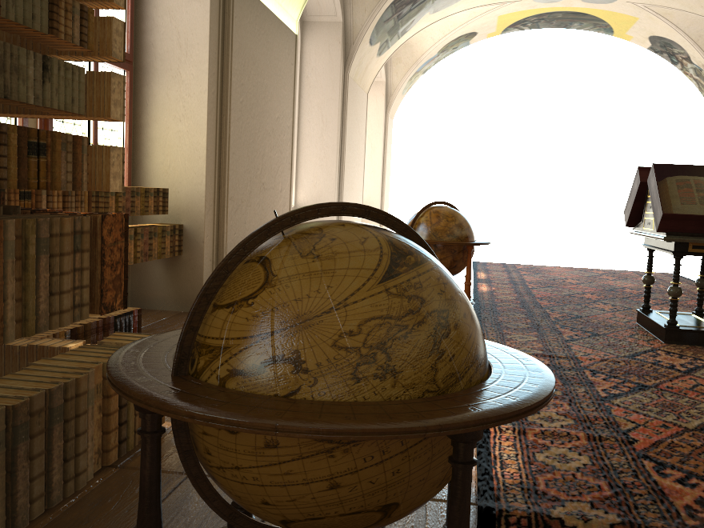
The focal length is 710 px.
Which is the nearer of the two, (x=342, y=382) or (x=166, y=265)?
(x=342, y=382)

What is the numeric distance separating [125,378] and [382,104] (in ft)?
73.5

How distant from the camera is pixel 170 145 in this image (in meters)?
8.26

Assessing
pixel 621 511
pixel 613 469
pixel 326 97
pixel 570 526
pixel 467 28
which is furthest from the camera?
pixel 467 28

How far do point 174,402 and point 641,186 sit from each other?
308 inches

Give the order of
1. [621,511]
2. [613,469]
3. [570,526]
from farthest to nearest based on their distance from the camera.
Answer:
1. [613,469]
2. [621,511]
3. [570,526]

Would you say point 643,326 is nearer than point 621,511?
No

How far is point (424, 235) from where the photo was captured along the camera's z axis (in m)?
8.31

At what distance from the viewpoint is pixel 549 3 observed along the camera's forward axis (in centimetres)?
2116

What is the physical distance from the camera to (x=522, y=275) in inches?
554

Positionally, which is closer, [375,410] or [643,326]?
[375,410]

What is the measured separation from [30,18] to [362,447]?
2.77 metres

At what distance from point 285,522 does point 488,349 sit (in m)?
0.86

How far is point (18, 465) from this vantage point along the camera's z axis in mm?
2890

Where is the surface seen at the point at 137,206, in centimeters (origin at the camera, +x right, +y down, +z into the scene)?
(-214, -58, 716)

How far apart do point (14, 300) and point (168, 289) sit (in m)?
5.07

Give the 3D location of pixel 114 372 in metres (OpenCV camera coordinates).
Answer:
(-0.61, 0.28, 1.84)

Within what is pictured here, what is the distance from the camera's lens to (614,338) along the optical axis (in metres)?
7.79

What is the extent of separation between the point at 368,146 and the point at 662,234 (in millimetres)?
16738

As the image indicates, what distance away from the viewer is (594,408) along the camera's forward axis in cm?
503

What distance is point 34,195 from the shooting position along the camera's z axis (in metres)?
5.47

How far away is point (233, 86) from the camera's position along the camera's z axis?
28.5 ft

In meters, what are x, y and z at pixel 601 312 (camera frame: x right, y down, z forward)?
(3.42, 0.66, 9.64)
